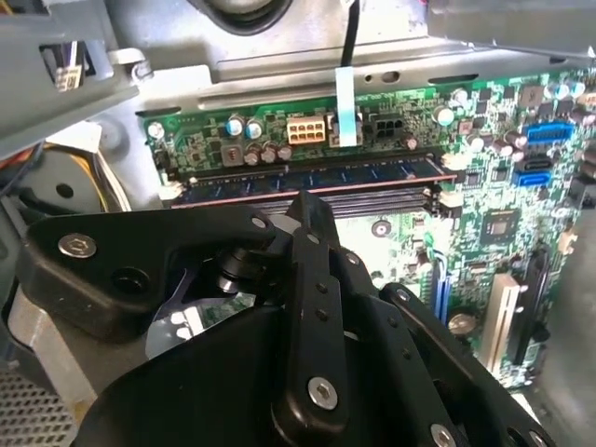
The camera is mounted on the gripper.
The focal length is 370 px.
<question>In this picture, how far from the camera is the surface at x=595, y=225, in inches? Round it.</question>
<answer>About 8 in</answer>
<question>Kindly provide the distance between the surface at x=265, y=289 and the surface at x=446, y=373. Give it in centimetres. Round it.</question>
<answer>About 5 cm</answer>
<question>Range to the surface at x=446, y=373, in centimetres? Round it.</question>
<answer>About 9 cm</answer>
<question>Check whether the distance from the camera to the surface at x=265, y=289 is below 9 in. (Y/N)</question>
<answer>Y</answer>
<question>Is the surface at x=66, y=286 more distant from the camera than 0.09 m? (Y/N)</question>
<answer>N</answer>
